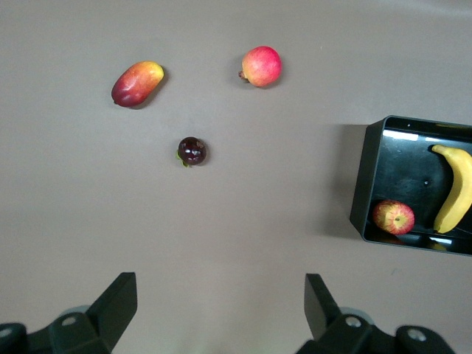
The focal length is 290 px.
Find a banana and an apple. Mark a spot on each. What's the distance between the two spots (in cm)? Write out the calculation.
Banana: at (456, 188), depth ≈ 59.6 cm
Apple: at (392, 217), depth ≈ 56.9 cm
Difference in the image plane ≈ 16.1 cm
Depth difference = 59.6 - 56.9 = 2.7 cm
Straight-line distance = √(difference in the image plane² + depth difference²) = √(16.1² + 2.7²) = 16.3 cm
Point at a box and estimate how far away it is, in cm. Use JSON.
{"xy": [366, 177], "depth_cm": 57.5}
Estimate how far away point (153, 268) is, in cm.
68.4
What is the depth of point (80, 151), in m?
0.659
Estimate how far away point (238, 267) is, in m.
0.673
